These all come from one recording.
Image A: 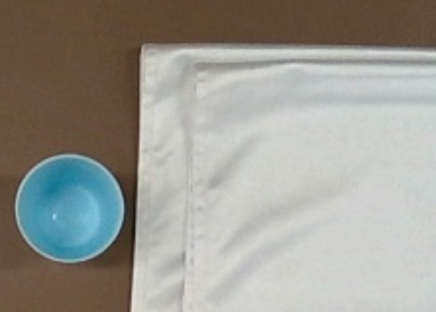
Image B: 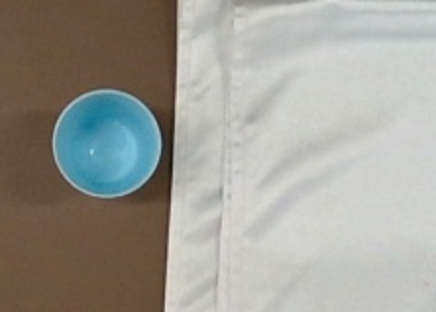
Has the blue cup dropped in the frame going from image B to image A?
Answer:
Yes.
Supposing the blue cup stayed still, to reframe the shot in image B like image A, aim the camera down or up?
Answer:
Up.
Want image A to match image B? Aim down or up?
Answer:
Down.
